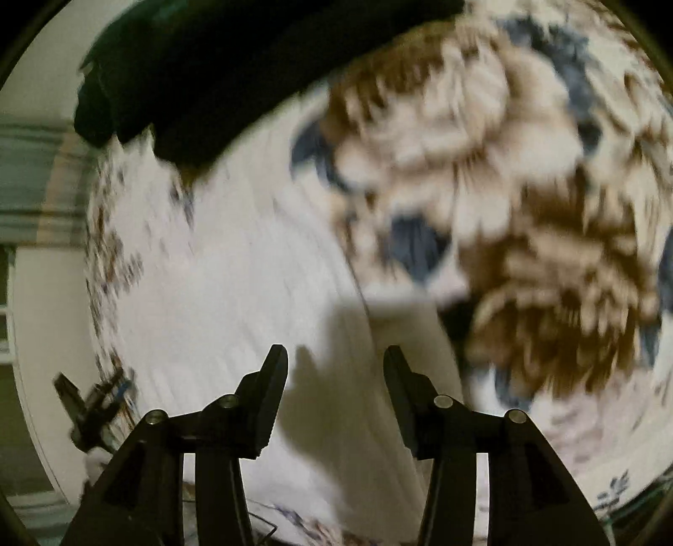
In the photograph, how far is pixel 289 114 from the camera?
22.5cm

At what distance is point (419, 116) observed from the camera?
16.6 cm

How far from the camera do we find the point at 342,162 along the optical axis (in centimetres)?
20.1

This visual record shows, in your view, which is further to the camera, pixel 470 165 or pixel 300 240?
pixel 300 240

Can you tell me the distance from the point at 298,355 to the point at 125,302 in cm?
52.3

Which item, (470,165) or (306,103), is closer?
(470,165)

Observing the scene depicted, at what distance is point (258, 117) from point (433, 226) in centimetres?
21.7

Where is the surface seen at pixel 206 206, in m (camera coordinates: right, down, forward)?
(-0.165, -0.099, 0.290)

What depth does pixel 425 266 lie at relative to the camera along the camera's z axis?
177 millimetres

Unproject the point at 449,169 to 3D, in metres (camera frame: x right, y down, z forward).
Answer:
(0.081, -0.083, 0.162)

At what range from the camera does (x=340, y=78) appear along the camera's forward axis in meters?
0.195

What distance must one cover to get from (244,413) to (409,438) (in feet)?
0.179

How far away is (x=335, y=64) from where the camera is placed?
7.20 inches

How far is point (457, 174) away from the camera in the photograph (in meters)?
0.159

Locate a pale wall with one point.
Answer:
(34,294)

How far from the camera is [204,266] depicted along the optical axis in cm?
29.1

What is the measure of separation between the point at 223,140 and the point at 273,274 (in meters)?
0.174

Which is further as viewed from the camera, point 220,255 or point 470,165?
point 220,255
